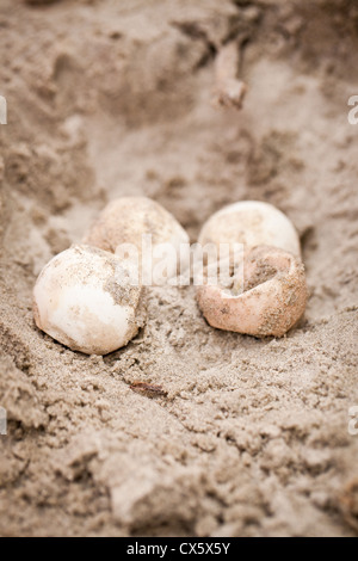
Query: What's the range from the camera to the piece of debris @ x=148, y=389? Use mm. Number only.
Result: 221
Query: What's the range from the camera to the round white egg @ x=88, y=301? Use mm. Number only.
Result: 220
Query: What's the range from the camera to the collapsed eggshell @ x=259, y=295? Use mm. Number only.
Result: 224
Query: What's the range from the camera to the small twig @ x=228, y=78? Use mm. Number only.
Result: 309
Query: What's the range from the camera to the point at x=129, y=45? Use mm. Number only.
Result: 318
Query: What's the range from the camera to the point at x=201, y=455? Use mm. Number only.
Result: 192
